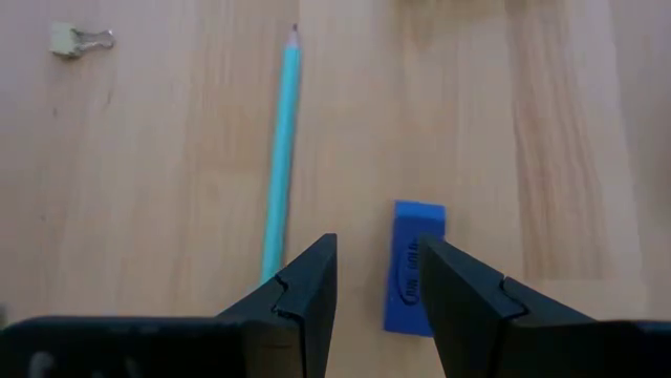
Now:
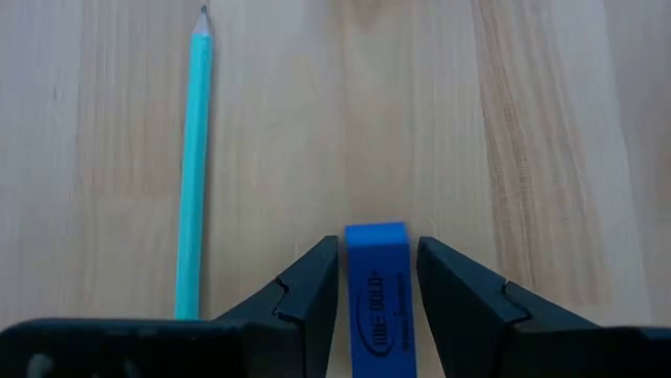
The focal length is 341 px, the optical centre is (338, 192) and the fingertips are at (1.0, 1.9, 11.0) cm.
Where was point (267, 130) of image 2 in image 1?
[339, 124]
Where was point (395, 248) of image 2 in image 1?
[434, 222]
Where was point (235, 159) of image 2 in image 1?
[312, 145]
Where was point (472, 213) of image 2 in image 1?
[501, 198]
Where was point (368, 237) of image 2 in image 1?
[413, 211]
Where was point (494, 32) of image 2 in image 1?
[526, 60]
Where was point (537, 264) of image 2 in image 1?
[553, 243]
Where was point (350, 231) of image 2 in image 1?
[399, 205]
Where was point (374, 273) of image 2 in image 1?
[415, 240]
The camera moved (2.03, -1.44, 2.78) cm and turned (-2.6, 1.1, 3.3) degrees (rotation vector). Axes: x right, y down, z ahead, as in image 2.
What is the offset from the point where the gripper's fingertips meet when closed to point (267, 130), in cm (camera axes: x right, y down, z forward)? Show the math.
Match in image 1: (339, 124)
Lens distortion: small
Corrected for the turn = (339, 124) rotated by (2.6, -1.1, -3.3) degrees = (328, 108)
Disparity in x = 328 - 267 = 61 px
Pixels from centre = 328 - 338 = -10 px
Depth = (focal length × move right - pixels from centre × move ahead) / disparity = (341 × 2.03 - (-10) × 2.78) / 61 = (692.23 - (-27.8)) / 61 = 720.03 / 61 = 11.8 cm
Right of the camera = (x - centre x) × depth / focal length = (267 - 338) × 11.8 / 341 = -2.5 cm
Down from the camera = (y - centre y) × depth / focal length = (130 - 192) × 11.8 / 341 = -2.1 cm
From the fingertips = (right, down, depth) - fingertips = (-2.5, -2.1, 11.8) - (1.0, 1.9, 11.0) = (-3.5, -4.0, 0.8) cm
Between the fingers? no
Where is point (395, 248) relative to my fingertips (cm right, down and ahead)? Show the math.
Match in image 1: (434, 222)
Lens distortion: small
Corrected for the turn = (434, 222) rotated by (2.6, -1.1, -3.3) degrees = (428, 201)
Disparity in y = 201 - 248 = -47 px
Pixels from centre = 201 - 192 = 9 px
Depth = (focal length × move down - pixels from centre × move ahead) / disparity = (341 × (-1.44) - 9 × 2.78) / (-47) = (-491.04 - 25.02) / (-47) = -516.06 / (-47) = 11.0 cm
Right of the camera = (x - centre x) × depth / focal length = (395 - 338) × 11.0 / 341 = 1.8 cm
Down from the camera = (y - centre y) × depth / focal length = (248 - 192) × 11.0 / 341 = 1.8 cm
From the fingertips = (right, down, depth) - fingertips = (1.8, 1.8, 11.0) - (1.0, 1.9, 11.0) = (0.8, -0.1, 0.0) cm
Between the fingers? yes
